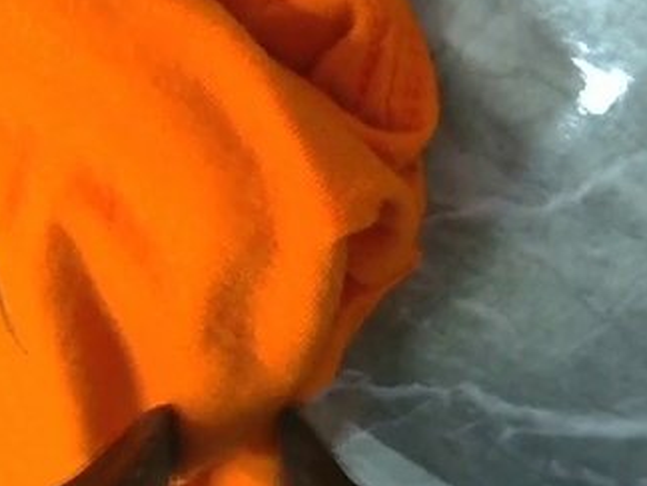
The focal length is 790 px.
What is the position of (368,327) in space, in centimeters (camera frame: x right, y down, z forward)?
(0.8, 1.5, 14.1)

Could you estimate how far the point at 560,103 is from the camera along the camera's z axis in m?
0.10

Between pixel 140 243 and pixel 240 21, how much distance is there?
38 millimetres

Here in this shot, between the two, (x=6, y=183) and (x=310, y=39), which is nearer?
(x=310, y=39)

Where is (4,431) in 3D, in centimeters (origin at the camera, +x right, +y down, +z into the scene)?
(-7.9, 4.6, 18.4)

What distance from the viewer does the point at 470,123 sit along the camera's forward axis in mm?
114

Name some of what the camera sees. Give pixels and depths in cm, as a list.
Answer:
- orange cloth (76, 193): 13.6 cm

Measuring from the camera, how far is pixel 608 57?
0.10m

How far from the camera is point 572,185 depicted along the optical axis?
0.352 feet

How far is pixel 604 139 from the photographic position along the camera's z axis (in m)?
0.10

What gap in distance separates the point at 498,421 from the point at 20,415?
0.360 ft

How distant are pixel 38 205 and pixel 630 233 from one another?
10.1cm

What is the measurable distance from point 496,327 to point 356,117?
39 mm

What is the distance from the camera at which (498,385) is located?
127 millimetres

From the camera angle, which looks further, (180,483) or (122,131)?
(180,483)

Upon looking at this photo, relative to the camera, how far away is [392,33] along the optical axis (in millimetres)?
110

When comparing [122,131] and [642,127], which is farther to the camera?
[122,131]

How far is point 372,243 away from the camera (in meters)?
0.12
